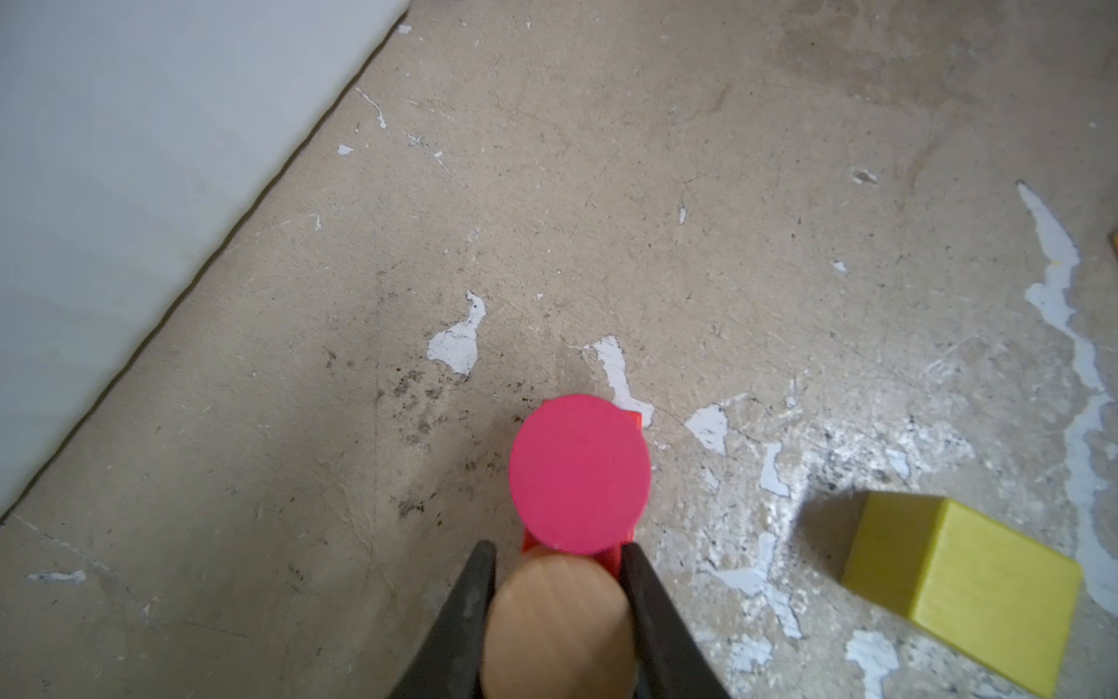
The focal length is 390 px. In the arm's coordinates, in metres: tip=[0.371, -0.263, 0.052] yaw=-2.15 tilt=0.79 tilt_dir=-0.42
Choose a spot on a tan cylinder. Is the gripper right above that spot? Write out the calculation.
Tan cylinder: pixel (556, 629)
Where the gripper would land: (553, 571)
Gap right in the image: about 0.004 m
Gap up in the image: about -0.006 m
Image right, in the arm's axes = (cos(yaw), sin(yaw)) = (cos(-2.15), sin(-2.15)) = (-0.547, -0.837)
Image up, in the arm's axes = (-sin(yaw), cos(yaw)) = (0.837, -0.547)
Move = gap right * image right + gap up * image up = 0.004 * (-0.547, -0.837) + (-0.006) * (0.837, -0.547) = (-0.007, 0.000) m
Goal = tip + move = (0.371, -0.263) + (-0.007, 0.000) = (0.364, -0.263) m
Distance to move = sqrt((-0.007)^2 + 0.000^2) = 0.007 m
Lined up (within 0.02 m)? 0.007 < 0.02, so yes
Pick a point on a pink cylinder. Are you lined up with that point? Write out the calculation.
Pink cylinder: pixel (580, 473)
Where the gripper would land: (553, 571)
Gap right in the image: about 0.009 m
Gap up in the image: about 0.020 m
Image right, in the arm's axes = (cos(yaw), sin(yaw)) = (cos(-2.15), sin(-2.15)) = (-0.547, -0.837)
Image up, in the arm's axes = (-sin(yaw), cos(yaw)) = (0.837, -0.547)
Move = gap right * image right + gap up * image up = 0.009 * (-0.547, -0.837) + 0.020 * (0.837, -0.547) = (0.012, -0.018) m
Goal = tip + move = (0.371, -0.263) + (0.012, -0.018) = (0.383, -0.281) m
Distance to move = sqrt(0.012^2 + (-0.018)^2) = 0.022 m
Lined up (within 0.02 m)? 0.022 >= 0.02, so no
